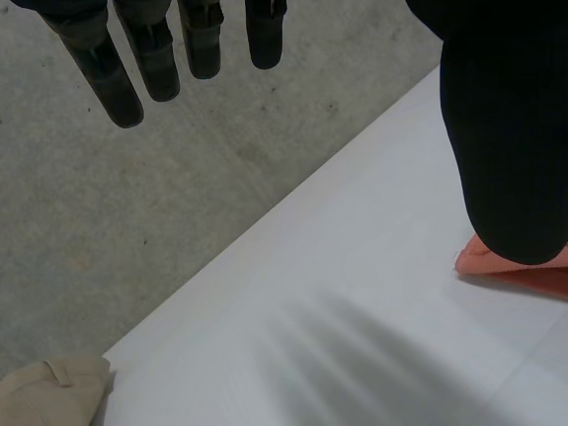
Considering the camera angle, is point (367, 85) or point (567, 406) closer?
point (567, 406)

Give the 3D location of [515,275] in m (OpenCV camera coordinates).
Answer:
(0.143, 0.039, 0.241)

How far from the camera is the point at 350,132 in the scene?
0.764 metres

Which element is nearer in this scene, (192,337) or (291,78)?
(192,337)

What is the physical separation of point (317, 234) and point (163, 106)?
0.351m

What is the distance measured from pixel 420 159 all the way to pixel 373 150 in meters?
0.148

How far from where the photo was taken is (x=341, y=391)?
0.257 metres

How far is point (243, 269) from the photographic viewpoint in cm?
55.1

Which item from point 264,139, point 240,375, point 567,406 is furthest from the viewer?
point 264,139

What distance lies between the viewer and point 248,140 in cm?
69.5

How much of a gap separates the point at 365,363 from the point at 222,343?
0.193 meters

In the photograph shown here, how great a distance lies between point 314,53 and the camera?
0.722m

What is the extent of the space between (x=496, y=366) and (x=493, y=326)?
2.7 cm

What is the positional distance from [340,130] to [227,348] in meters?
0.499

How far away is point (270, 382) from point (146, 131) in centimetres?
47.3

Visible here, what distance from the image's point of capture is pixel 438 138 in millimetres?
497

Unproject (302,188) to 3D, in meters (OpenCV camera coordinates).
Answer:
(0.034, -0.045, 0.704)

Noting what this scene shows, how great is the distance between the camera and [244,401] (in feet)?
1.013

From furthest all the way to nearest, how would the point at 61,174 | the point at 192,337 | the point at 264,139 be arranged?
the point at 264,139 > the point at 61,174 > the point at 192,337

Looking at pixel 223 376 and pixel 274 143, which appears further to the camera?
pixel 274 143

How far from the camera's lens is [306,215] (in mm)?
568

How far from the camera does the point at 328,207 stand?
542 millimetres

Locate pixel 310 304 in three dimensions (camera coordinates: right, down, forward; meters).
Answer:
(0.025, 0.087, 0.366)
